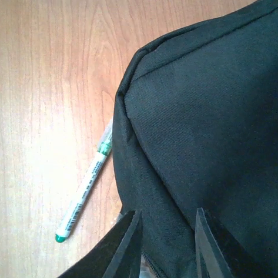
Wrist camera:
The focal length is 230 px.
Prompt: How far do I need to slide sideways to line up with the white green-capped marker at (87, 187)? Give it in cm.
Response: left by 8.1 cm

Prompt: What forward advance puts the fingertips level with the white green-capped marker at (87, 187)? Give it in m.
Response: 0.111 m

